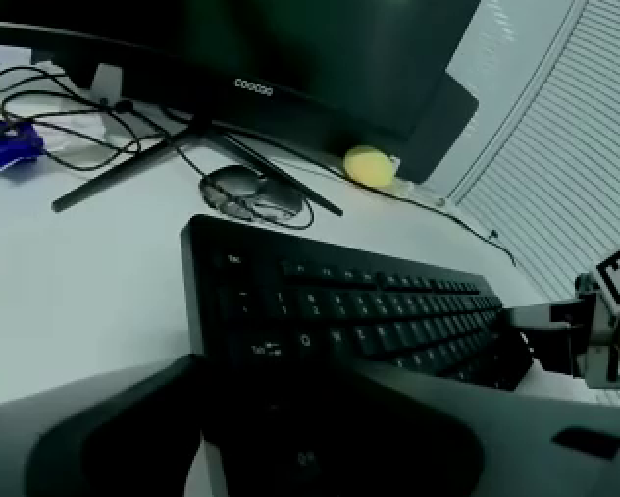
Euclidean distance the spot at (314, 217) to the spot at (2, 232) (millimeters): 312
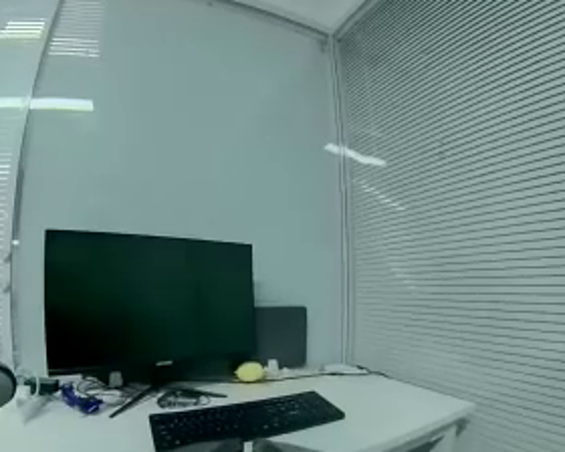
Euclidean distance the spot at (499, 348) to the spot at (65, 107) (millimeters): 1550
